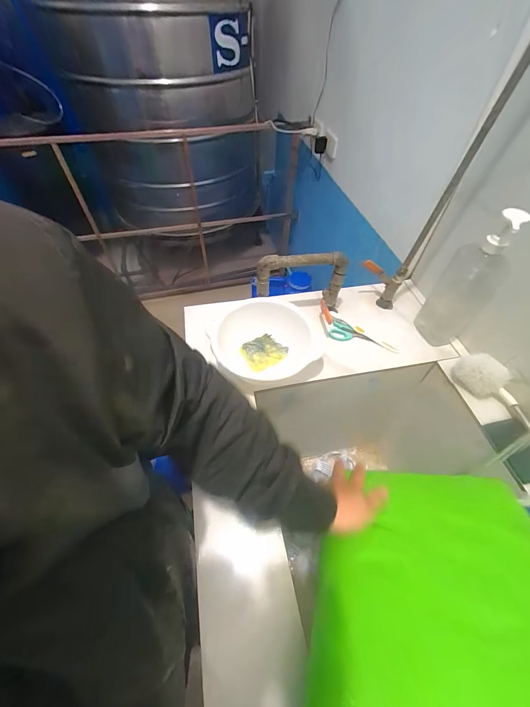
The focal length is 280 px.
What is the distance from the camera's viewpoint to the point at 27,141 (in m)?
1.25

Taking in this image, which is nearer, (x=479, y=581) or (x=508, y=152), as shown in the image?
(x=479, y=581)

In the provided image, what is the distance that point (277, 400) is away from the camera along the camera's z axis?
24.42 inches

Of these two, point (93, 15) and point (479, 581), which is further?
point (93, 15)

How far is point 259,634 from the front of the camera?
1.171 ft

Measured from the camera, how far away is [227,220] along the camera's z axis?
64.34 inches

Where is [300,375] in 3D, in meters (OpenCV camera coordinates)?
(0.072, 0.045, 0.571)

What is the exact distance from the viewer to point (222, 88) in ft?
4.37

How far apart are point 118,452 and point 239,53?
1866mm

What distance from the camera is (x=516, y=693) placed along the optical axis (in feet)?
0.73

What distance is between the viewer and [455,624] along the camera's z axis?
267mm

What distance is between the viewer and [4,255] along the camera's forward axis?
13.9cm

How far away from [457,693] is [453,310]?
0.55m

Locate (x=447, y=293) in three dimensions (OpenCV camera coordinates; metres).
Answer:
(0.377, -0.123, 0.579)

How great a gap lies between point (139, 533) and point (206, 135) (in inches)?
63.01

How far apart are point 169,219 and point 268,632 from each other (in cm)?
175.8

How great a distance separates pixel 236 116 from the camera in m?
1.49

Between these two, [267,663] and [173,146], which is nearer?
[267,663]

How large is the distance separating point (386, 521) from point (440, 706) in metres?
0.16

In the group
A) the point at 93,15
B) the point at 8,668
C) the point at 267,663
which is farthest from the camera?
the point at 93,15

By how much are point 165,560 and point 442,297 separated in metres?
0.66

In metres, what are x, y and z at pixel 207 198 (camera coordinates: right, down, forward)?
(-0.318, -0.853, 1.545)

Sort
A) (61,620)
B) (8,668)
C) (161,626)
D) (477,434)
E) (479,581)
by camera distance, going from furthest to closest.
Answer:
(477,434)
(479,581)
(161,626)
(61,620)
(8,668)
